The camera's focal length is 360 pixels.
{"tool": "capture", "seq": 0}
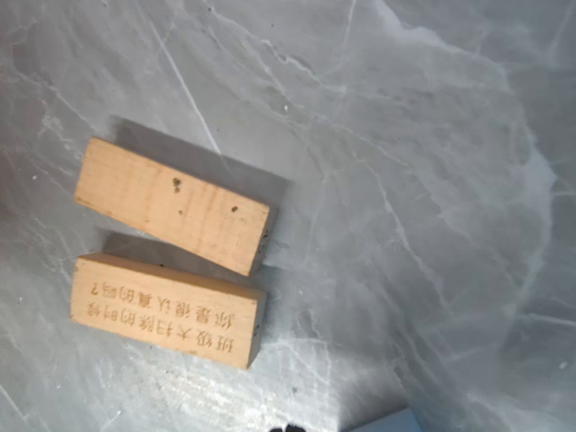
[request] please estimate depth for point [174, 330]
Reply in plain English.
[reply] Estimated at 5.2 inches.
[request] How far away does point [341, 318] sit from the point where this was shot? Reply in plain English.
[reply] It's 5.3 inches away.
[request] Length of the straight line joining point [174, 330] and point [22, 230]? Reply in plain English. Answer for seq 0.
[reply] Around 3.5 inches, point to point.
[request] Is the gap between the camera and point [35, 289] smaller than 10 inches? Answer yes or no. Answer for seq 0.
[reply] yes
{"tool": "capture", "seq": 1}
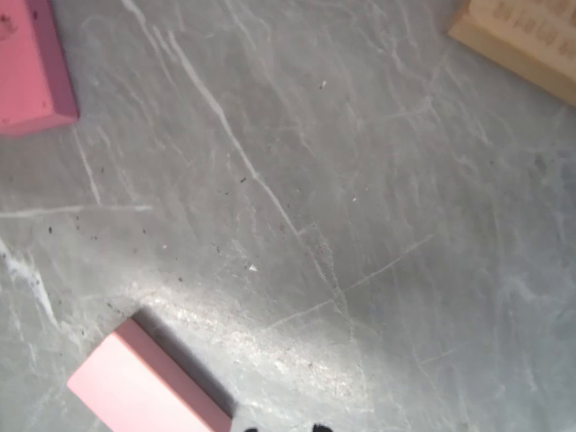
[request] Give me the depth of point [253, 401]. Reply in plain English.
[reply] Roughly 5.8 inches.
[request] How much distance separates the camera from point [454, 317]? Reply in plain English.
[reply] Point [454, 317] sits about 5.5 inches away.
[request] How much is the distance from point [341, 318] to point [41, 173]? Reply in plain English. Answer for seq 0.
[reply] Approximately 5.6 inches.
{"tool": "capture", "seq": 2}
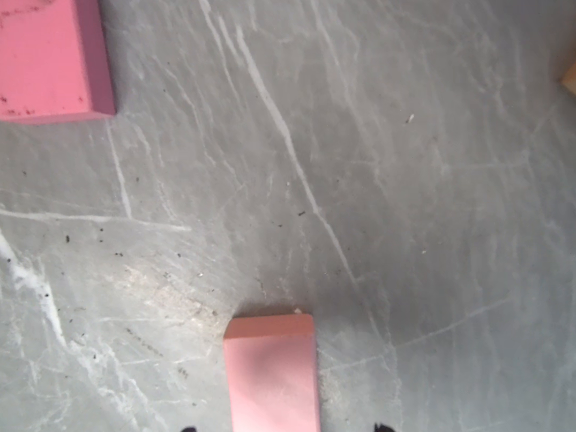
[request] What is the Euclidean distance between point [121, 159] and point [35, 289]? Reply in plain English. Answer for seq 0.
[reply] Just about 3.0 inches.
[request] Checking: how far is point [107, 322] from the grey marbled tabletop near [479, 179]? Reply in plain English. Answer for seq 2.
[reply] I'd say 5.4 inches.
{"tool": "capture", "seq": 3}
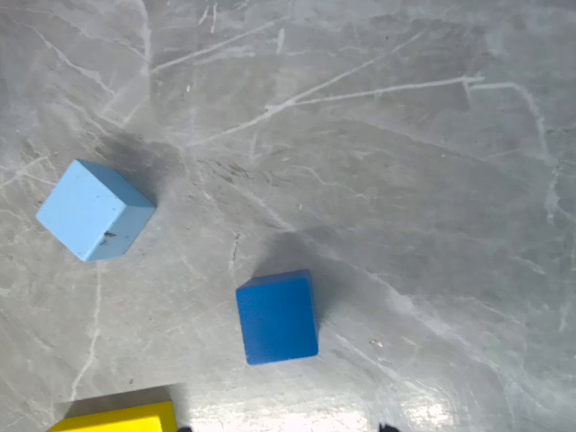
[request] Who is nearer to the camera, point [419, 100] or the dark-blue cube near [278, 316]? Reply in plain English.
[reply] Closer: the dark-blue cube near [278, 316]
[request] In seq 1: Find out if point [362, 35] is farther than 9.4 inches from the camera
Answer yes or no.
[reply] no
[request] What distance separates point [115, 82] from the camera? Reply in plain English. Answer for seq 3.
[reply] Its depth is about 7.2 inches.
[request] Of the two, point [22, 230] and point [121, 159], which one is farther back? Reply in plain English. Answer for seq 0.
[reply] Point [22, 230].
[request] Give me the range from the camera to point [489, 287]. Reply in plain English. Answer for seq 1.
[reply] It's roughly 5.4 inches from the lens.
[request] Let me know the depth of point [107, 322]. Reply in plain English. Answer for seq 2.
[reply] 5.0 inches.
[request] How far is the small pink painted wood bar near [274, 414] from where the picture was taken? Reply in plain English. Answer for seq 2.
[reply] I'd say 4.5 inches.
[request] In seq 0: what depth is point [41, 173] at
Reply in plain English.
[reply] I'd say 6.3 inches.
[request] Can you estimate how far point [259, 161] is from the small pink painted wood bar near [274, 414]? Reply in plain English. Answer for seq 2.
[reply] Straight line: 3.0 inches.
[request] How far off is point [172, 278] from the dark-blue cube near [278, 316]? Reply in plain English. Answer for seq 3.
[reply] Approximately 2.6 inches.
